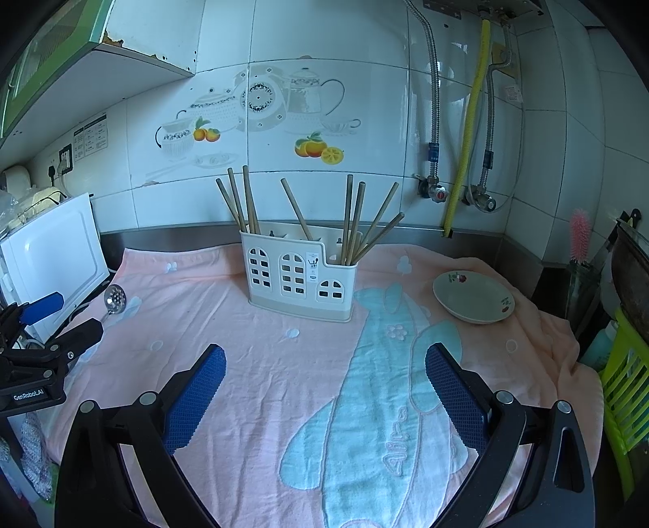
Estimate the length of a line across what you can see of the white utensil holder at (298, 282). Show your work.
True size ≈ 18.7 cm
Edge pixels: (245, 264), (355, 277)
Size in the image = √((355 - 245)² + (277 - 264)²) = 111 px
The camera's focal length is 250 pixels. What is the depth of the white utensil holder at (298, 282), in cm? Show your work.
Depth = focal length · true size / size in the image = 250 · 18.7 / 111 = 42.1 cm
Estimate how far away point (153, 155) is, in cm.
43.2
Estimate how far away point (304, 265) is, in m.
0.38
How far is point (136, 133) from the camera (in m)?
0.40
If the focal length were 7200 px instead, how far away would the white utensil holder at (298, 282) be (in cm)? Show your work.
Depth = focal length · true size / size in the image = 7200 · 18.7 / 111 = 1213.0 cm
